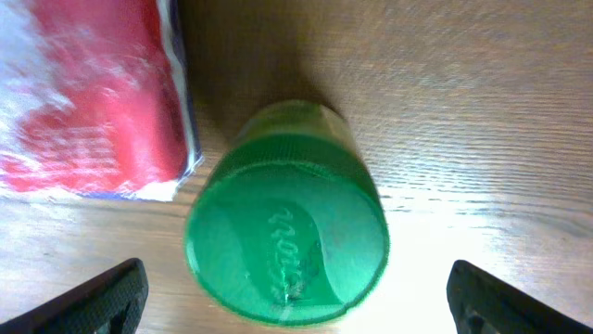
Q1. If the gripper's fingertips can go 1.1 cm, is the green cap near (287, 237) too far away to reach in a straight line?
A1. yes

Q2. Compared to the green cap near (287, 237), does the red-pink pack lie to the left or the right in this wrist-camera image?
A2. left

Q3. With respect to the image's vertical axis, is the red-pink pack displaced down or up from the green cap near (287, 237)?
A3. up

